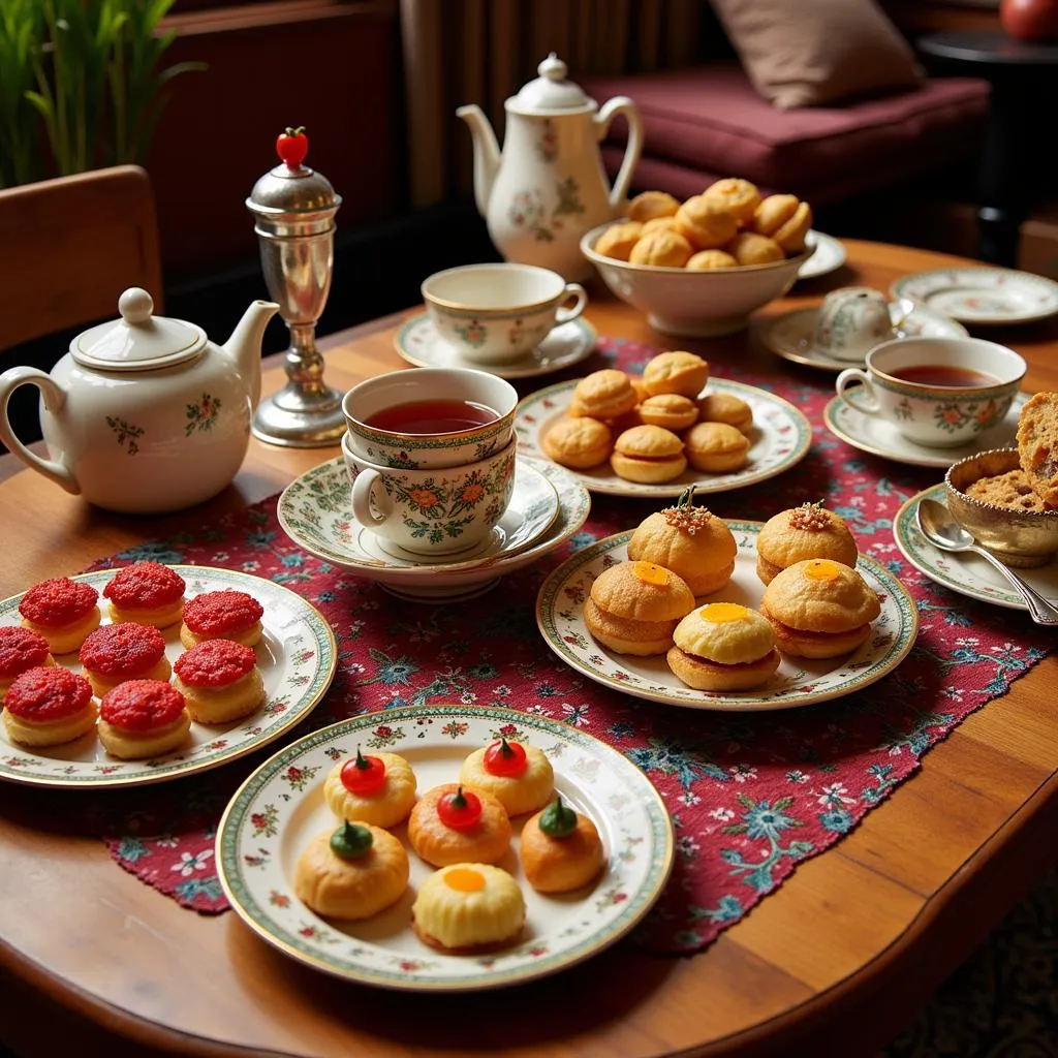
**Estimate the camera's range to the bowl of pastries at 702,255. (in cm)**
157.1 cm.

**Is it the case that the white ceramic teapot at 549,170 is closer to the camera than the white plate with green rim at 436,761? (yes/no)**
No.

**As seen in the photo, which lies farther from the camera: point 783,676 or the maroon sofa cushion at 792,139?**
The maroon sofa cushion at 792,139.

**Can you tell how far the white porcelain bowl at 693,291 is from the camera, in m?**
1.571 m.

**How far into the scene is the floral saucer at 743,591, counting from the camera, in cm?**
123.5 cm.

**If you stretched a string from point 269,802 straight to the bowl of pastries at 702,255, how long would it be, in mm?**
702 mm.

